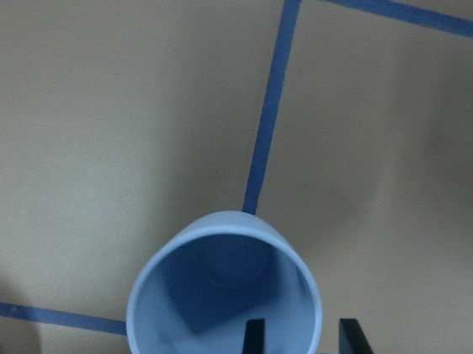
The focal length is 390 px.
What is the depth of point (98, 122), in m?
0.24
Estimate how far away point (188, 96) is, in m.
0.24
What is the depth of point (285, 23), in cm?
24.1
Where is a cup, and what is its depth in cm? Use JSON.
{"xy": [229, 271], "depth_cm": 25.9}
